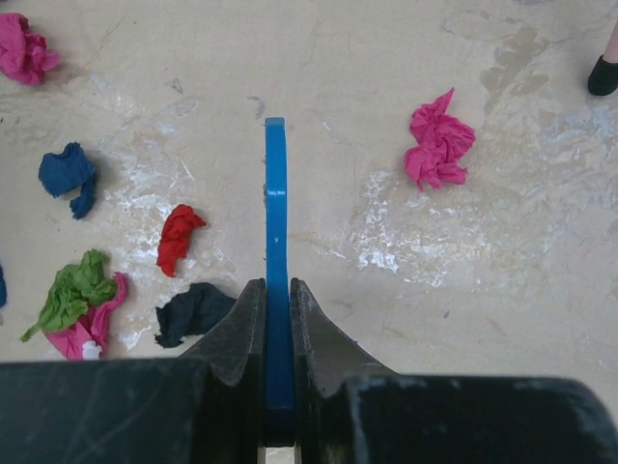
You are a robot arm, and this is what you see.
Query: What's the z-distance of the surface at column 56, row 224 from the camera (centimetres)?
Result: The depth is 33 cm.
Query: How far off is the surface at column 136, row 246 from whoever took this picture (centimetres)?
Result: Roughly 32 cm from the viewpoint.
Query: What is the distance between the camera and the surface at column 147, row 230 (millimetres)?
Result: 324 mm or so.
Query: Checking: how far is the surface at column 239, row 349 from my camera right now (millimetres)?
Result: Somewhere near 87 mm.
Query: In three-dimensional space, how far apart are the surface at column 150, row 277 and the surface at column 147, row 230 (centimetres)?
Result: Around 4 cm, point to point.
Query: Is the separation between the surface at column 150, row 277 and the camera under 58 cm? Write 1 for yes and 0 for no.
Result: 1
